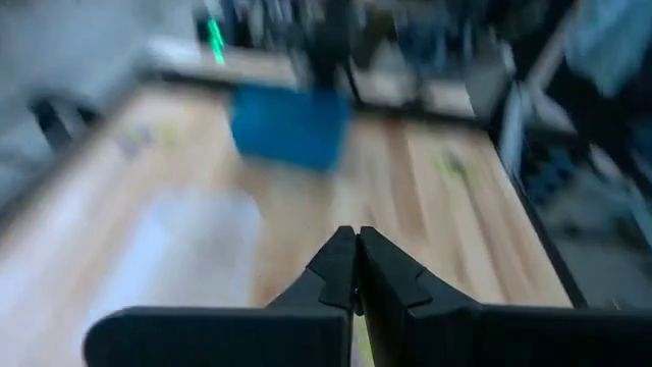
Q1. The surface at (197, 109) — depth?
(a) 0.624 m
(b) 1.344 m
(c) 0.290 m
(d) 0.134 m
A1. a

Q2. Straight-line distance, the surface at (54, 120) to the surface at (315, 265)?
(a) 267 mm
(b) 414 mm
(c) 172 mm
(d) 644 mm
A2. d

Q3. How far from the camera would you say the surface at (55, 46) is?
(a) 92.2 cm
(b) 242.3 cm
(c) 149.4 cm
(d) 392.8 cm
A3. b

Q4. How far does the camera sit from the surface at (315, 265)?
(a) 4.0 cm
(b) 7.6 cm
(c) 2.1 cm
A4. b

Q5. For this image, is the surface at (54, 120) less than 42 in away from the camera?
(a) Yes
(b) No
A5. a

